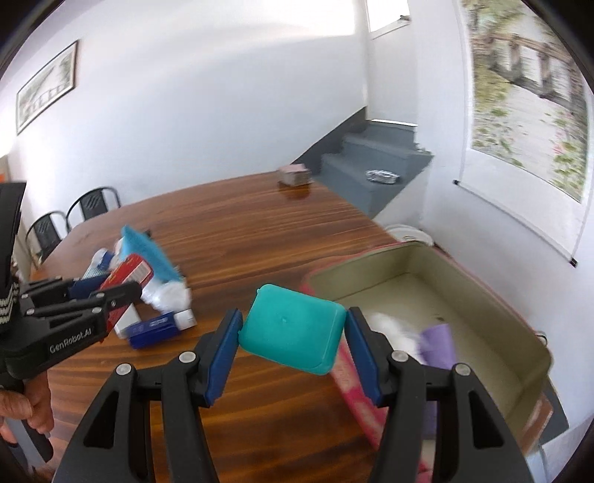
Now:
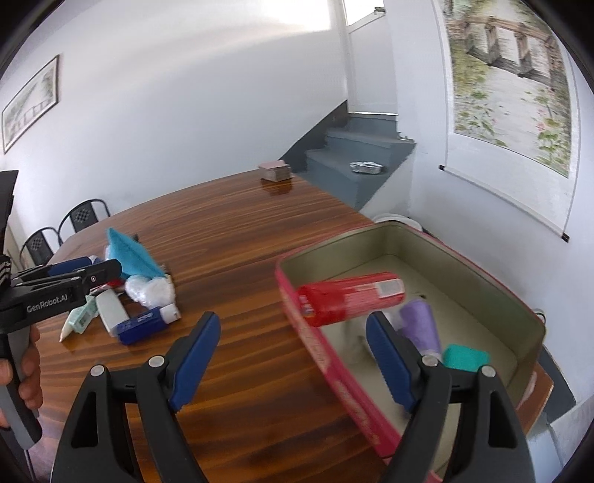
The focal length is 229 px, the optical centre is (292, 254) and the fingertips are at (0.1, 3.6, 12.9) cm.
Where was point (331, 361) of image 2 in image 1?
[356, 383]
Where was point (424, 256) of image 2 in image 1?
[443, 277]
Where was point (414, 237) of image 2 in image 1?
[437, 258]
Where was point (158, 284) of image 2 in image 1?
[174, 289]
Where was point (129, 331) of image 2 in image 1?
[140, 335]
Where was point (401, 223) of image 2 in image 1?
[426, 243]
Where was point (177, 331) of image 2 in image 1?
[191, 338]
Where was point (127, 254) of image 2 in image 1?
[142, 254]
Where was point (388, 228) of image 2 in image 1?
[412, 248]
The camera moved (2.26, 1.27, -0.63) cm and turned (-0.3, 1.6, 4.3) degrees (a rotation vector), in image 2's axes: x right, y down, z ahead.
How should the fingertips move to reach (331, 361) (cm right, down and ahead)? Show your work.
Same point in image 1: (356, 383)
Lens distortion: too large to triangulate
Depth by eye ~ 14.2 cm
Right of the camera ~ 2.7 cm
Down from the camera ~ 7.3 cm
From the fingertips = (right, down, depth) - fingertips = (2.7, 7.3, 14.2) - (0.1, 3.6, 12.9) = (2.6, 3.7, 1.3) cm
Between the fingers? no
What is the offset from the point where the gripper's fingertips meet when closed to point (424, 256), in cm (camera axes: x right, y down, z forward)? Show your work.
Same point in image 1: (443, 277)
Lens distortion: too large to triangulate
Depth by eye ~ 25.2 cm
Right of the camera ~ 16.6 cm
Down from the camera ~ 0.3 cm
From the fingertips = (right, down, depth) - fingertips = (16.6, 0.3, 25.2) - (0.1, 3.6, 12.9) = (16.5, -3.3, 12.3) cm
Between the fingers? no
